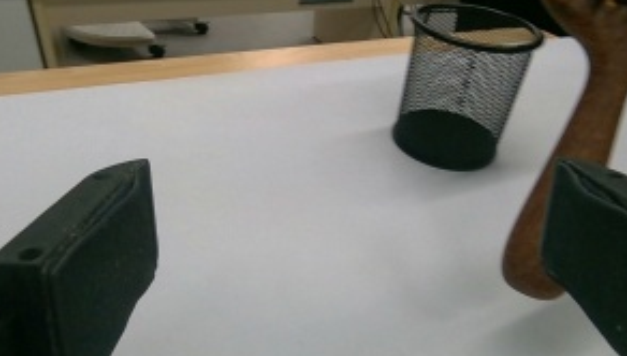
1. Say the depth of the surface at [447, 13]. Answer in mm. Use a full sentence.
From the lens, the surface at [447, 13] is about 348 millimetres away.
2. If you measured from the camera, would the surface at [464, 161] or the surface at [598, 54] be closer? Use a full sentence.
Looking at the surface at [464, 161] and the surface at [598, 54], what sits nearer the lens is the surface at [598, 54].
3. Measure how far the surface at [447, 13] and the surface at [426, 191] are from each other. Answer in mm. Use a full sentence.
The distance of the surface at [447, 13] from the surface at [426, 191] is about 138 millimetres.
